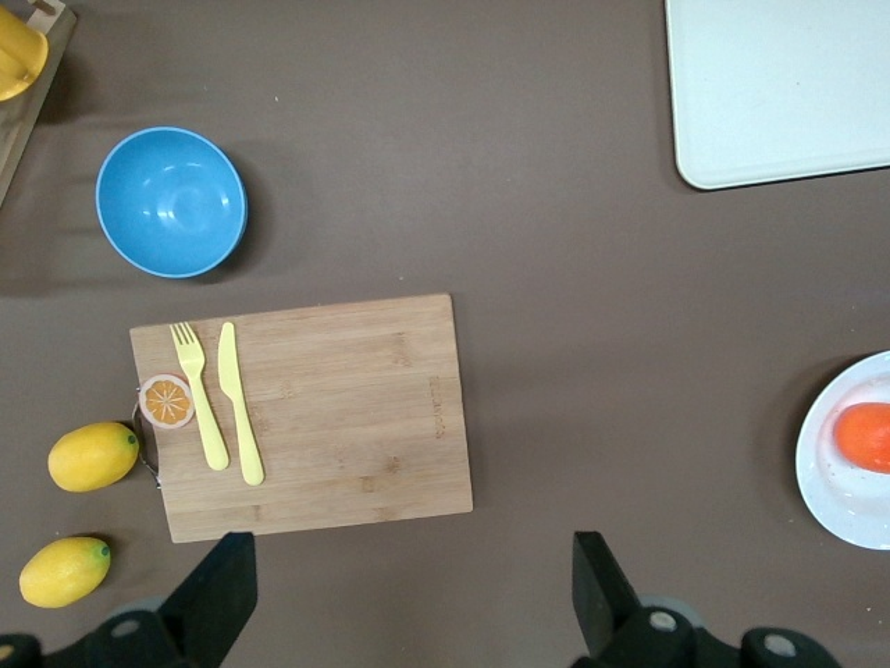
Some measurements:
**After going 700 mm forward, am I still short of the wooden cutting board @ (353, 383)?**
No

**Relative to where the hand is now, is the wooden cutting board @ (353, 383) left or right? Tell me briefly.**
With respect to the fingers, the wooden cutting board @ (353, 383) is located on the left.

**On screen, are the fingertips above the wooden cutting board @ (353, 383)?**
No.

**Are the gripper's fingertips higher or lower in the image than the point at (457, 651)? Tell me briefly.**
In the image, the gripper's fingertips appear higher than the point at (457, 651).

